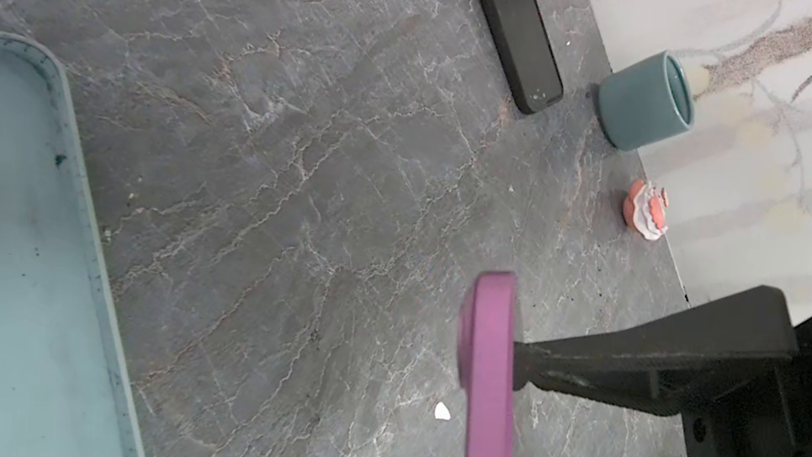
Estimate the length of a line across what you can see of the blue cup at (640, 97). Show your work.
Actual span ≈ 7.2 cm
Endpoints: (629, 66), (657, 140)
Span in pixels = sqrt((657 - 629)^2 + (140 - 66)^2) = 79 px
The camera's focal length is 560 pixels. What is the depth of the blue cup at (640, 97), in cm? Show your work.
Depth = focal length * actual span / span in pixels = 560 * 7.2 / 79 = 51.0 cm
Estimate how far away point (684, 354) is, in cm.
15.4
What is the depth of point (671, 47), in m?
0.672
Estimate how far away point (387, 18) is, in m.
0.338
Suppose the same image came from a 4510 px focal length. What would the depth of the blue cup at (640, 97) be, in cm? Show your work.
Depth = focal length * actual span / span in pixels = 4510 * 7.2 / 79 = 411.0 cm
